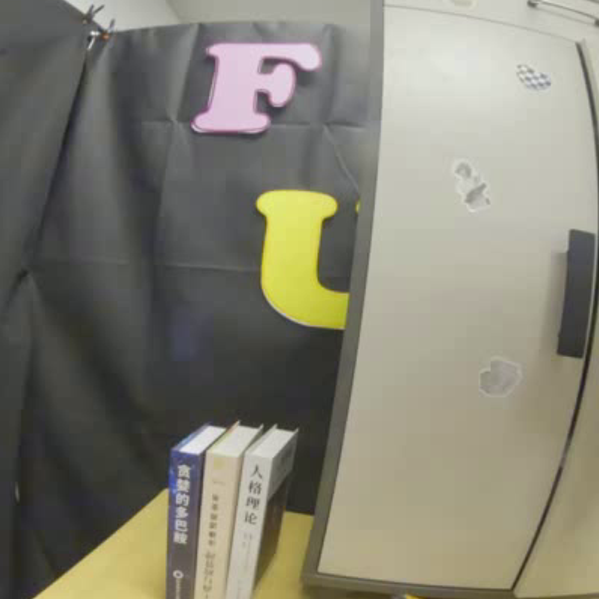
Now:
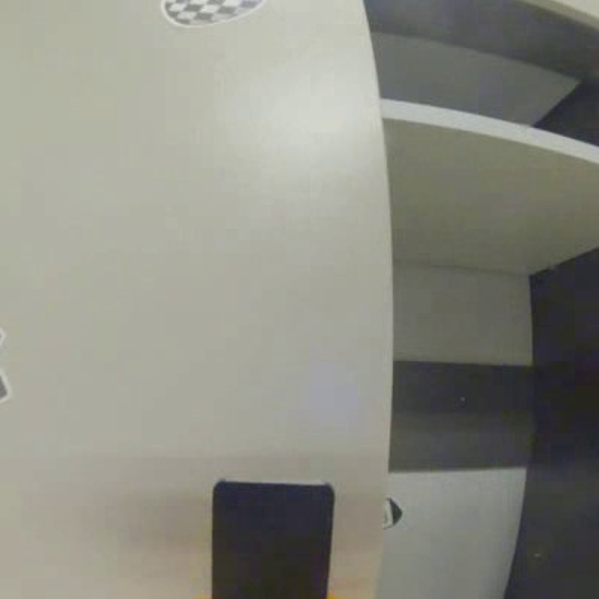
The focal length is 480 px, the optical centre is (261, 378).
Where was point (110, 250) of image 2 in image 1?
[512, 169]
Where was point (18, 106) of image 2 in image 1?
[463, 104]
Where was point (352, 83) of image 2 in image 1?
[578, 126]
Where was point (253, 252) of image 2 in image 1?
[553, 179]
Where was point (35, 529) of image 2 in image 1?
[484, 252]
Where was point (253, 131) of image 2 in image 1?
[550, 139]
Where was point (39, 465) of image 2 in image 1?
[489, 231]
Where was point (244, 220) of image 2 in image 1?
[550, 169]
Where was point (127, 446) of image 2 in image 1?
[518, 228]
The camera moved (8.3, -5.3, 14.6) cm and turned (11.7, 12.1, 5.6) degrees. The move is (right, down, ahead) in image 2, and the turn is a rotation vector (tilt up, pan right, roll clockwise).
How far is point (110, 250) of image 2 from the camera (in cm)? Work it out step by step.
In image 1: (512, 169)
Lens distortion: too large to triangulate
Estimated depth ≈ 6.4 cm
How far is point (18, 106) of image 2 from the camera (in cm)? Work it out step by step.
In image 1: (463, 104)
Lens distortion: too large to triangulate
Estimated depth ≈ 6.5 cm
